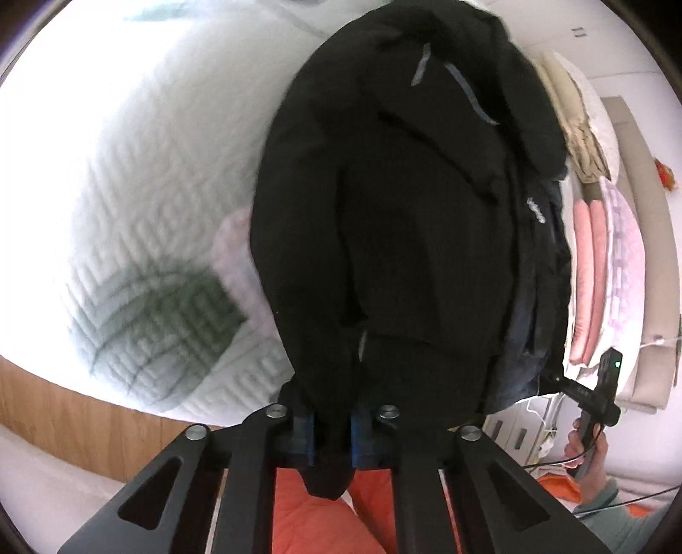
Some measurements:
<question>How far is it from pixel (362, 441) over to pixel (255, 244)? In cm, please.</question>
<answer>About 11.6 cm, straight-line.</answer>
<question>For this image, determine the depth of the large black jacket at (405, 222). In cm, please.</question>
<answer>Around 17.9 cm.</answer>
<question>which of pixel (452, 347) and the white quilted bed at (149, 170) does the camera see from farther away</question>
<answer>Pixel (452, 347), I'd say.</answer>
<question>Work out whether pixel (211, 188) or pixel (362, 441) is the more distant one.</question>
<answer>Pixel (211, 188) is farther.</answer>
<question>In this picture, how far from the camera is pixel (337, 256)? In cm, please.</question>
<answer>The camera is 15.0 cm from pixel (337, 256).</answer>
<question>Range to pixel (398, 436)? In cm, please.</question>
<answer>It's 6.9 cm away.</answer>
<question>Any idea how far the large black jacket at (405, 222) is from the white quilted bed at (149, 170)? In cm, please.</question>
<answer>Best guess: 17.6 cm.</answer>
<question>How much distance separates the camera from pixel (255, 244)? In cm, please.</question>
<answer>Close to 14.5 cm.</answer>
